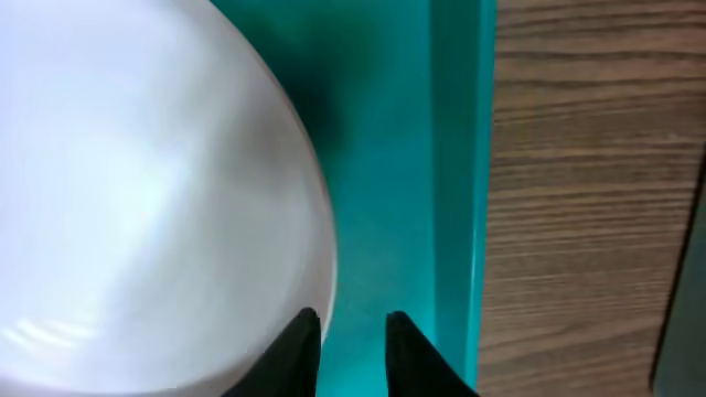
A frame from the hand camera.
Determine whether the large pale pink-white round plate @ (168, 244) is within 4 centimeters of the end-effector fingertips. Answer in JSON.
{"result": false}
